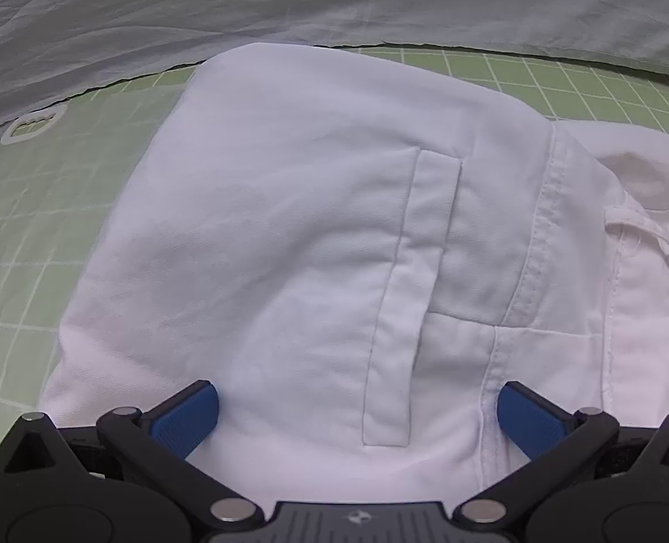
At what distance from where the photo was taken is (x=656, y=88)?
320 millimetres

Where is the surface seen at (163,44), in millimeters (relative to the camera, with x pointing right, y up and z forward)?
(-172, 227, 363)

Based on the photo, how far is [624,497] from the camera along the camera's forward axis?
5.2 cm

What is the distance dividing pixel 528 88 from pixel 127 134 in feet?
1.061

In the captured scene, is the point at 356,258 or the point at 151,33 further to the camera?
the point at 151,33

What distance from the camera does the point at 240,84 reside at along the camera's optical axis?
6.56 inches

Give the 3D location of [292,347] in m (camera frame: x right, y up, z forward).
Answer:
(-0.014, -0.024, 0.137)

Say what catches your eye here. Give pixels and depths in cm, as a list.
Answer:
- trousers (336, 243): 14.0 cm
- back pocket welt (416, 294): 13.4 cm

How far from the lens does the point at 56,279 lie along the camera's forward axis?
0.221 meters

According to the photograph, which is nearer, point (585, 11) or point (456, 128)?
point (456, 128)

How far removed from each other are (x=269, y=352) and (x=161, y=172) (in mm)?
80

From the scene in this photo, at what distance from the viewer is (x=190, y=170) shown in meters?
0.151

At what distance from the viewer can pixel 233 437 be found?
0.447 ft

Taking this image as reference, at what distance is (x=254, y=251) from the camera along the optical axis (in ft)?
0.457

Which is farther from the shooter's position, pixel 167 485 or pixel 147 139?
pixel 147 139

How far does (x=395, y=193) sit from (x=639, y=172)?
0.521 feet

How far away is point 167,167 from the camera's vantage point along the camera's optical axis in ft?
0.503

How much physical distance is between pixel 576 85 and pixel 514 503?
14.63 inches
